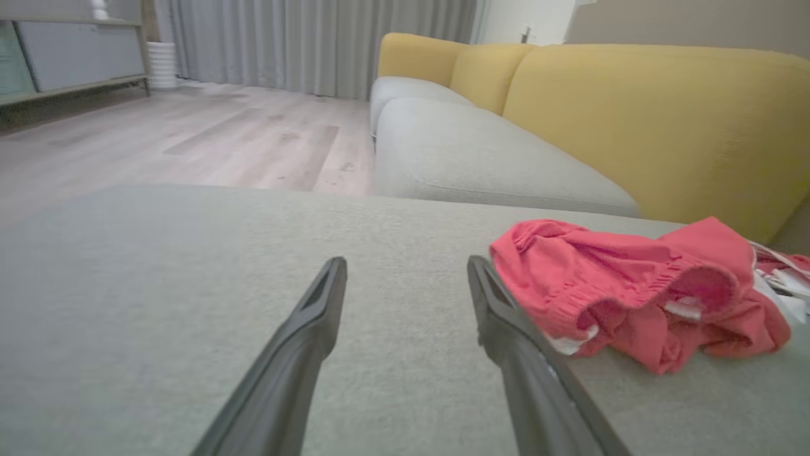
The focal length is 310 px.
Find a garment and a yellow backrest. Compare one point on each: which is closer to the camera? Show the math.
Garment: at (671, 280), depth ≈ 18.3 cm
Yellow backrest: at (681, 119), depth ≈ 65.1 cm
Comparison: 18.3 < 65.1
Answer: garment
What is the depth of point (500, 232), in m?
0.349
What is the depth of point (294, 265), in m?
0.255
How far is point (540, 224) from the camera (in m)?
0.263
